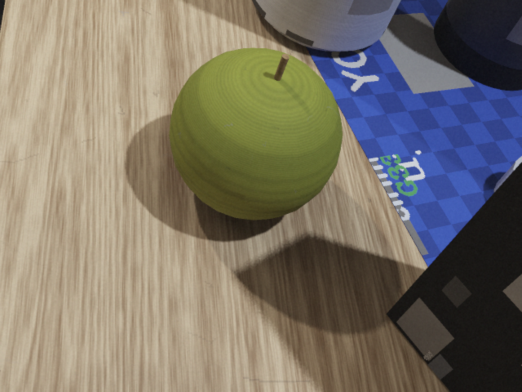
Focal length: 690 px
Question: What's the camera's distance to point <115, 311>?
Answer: 9.2 inches

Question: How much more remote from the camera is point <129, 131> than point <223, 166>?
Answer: 2.0 inches

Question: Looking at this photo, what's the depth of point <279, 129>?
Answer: 8.9 inches

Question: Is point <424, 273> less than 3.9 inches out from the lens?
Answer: no

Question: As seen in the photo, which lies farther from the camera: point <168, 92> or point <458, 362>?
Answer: point <168, 92>

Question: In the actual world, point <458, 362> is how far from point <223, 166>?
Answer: 4.1 inches

